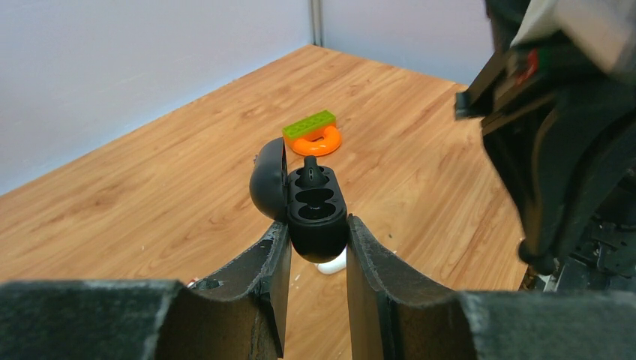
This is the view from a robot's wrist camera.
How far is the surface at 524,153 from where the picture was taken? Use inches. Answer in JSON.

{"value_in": 6.9}

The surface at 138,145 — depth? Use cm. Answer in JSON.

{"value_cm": 61.5}

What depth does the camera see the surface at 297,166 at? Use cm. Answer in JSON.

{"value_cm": 54.3}

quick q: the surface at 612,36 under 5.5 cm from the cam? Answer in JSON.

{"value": false}

